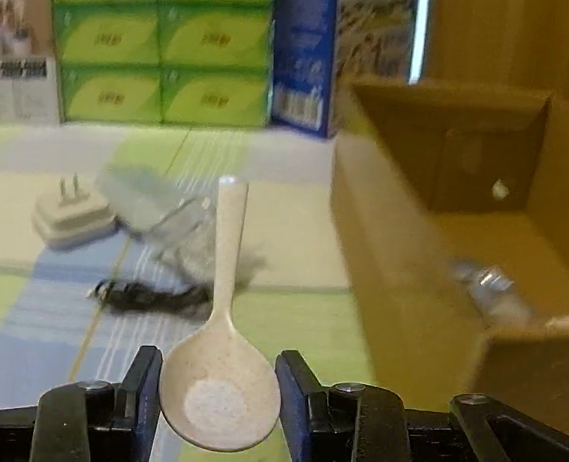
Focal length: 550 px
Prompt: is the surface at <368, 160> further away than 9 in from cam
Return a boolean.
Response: true

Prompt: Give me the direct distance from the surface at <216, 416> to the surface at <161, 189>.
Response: approximately 14.4 in

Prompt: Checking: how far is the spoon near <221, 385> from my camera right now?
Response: approximately 5.6 in

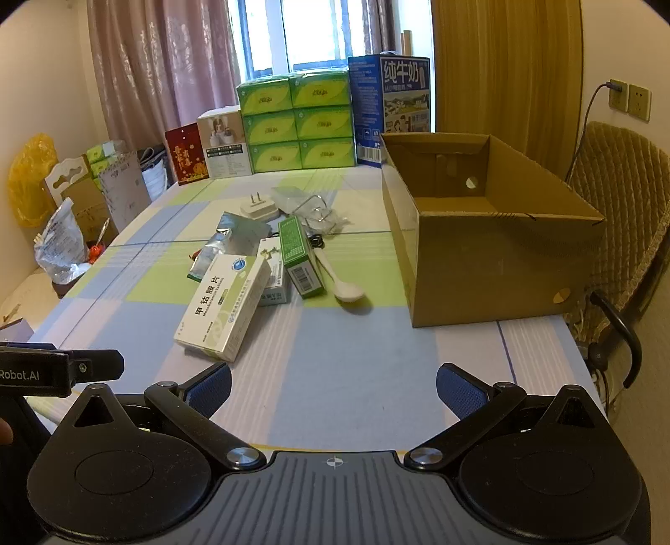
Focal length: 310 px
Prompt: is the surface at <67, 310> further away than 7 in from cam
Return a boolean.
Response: true

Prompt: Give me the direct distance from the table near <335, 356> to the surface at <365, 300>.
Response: approximately 3.5 in

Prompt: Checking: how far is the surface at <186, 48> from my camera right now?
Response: approximately 46.9 in

